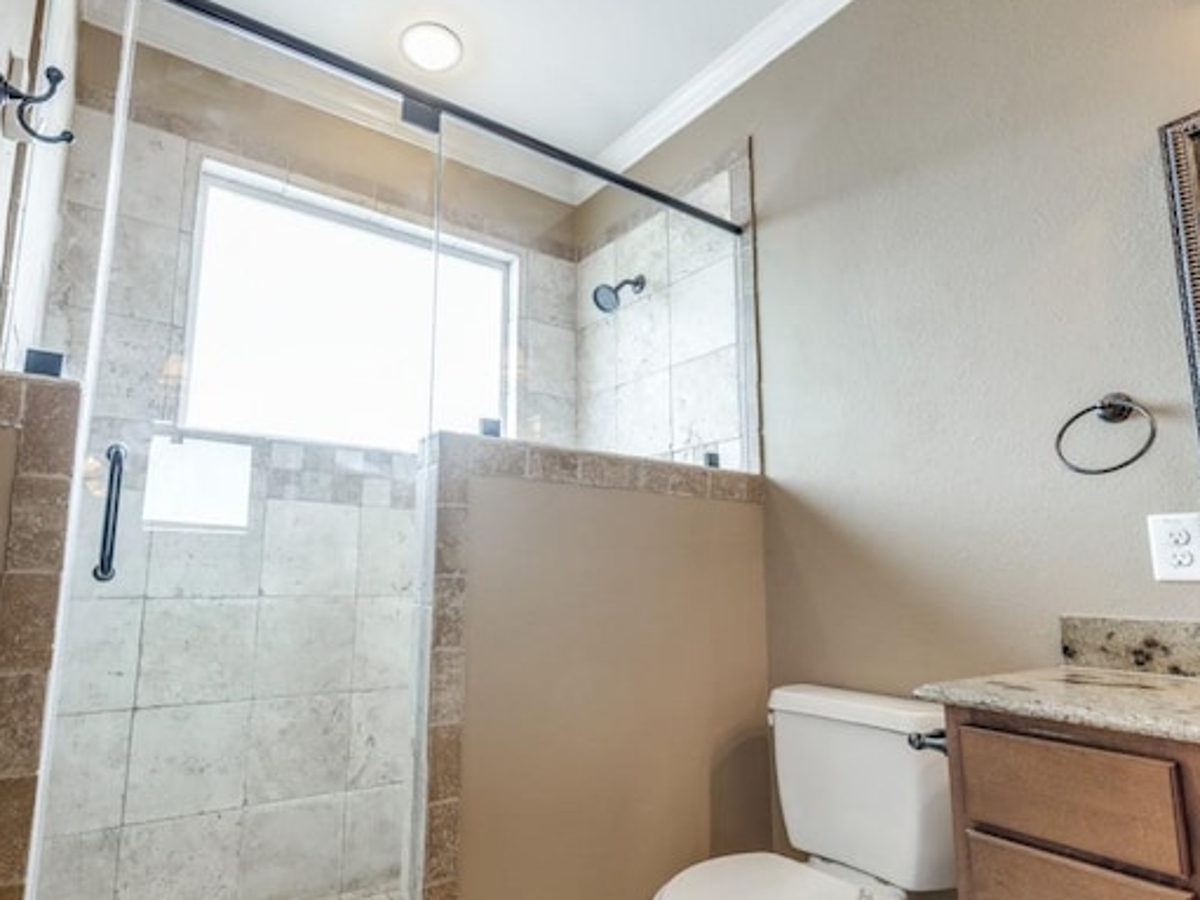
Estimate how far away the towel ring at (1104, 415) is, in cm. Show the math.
Edge pixels: (1054, 434), (1157, 434)
Physical span ≈ 20.2 cm
Span in pixels = 1157 − 1054 = 103 px
Focal length ≈ 710 px
Distance from the camera = focal length × physical span / span in pixels = 710 × 20.2 / 103 = 139.2 cm
